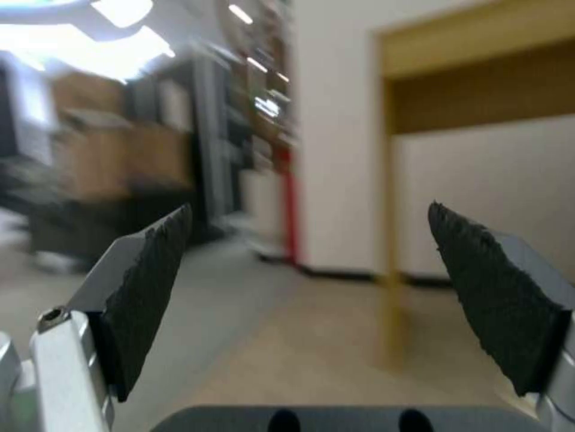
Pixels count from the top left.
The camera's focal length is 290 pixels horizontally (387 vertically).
[INFO] depth at the surface at x=260, y=184: 194cm
[INFO] depth at the surface at x=477, y=162: 125cm
[INFO] depth at the surface at x=150, y=105: 275cm
[INFO] depth at the surface at x=461, y=329: 102cm
[INFO] depth at the surface at x=179, y=140: 223cm
